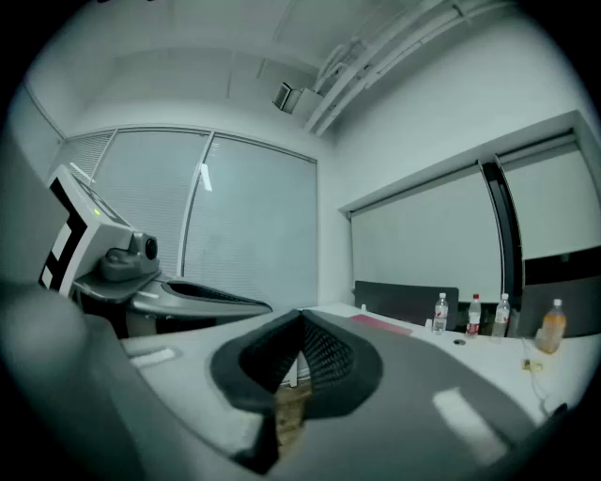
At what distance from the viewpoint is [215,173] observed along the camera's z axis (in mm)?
1080

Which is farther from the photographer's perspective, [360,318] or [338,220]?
[338,220]

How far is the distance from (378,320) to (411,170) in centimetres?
110.1

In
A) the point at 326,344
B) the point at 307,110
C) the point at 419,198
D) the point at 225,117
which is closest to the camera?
the point at 326,344

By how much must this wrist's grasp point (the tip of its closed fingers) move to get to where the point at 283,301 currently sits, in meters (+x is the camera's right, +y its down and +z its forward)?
(-0.149, 0.489, 1.068)

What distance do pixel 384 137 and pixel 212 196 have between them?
1618 mm

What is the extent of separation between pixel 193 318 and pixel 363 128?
1921 millimetres

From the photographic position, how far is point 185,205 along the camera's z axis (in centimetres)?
94.2

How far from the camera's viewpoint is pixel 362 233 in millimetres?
1410

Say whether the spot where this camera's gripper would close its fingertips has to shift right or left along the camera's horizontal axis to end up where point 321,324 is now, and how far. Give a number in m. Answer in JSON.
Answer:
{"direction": "right", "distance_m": 0.020}

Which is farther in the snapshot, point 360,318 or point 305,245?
point 305,245

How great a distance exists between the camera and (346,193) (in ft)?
4.815

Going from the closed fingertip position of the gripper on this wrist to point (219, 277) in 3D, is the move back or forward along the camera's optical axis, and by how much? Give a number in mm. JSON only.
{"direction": "forward", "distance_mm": 880}

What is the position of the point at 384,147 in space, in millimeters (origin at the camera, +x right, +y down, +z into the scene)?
(751, -819, 1041)

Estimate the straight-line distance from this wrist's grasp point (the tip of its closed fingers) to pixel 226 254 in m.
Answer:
1.099

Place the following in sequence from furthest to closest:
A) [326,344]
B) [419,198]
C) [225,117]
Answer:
[225,117] → [419,198] → [326,344]

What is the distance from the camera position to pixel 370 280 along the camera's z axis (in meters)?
1.253

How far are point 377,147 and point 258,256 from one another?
1.476 m

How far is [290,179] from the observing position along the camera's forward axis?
140.6cm

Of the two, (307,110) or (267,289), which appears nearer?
(267,289)

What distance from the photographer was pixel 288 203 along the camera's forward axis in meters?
1.353

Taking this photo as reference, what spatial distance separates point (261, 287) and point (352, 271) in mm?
986

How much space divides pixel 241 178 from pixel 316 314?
1354mm

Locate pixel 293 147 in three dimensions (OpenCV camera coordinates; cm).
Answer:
(-8.7, -105.0, 147.3)

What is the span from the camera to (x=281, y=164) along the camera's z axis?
4.537ft

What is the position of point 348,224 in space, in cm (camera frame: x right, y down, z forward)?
(56.4, -16.5, 162.0)

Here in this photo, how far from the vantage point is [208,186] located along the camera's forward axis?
104.0 centimetres
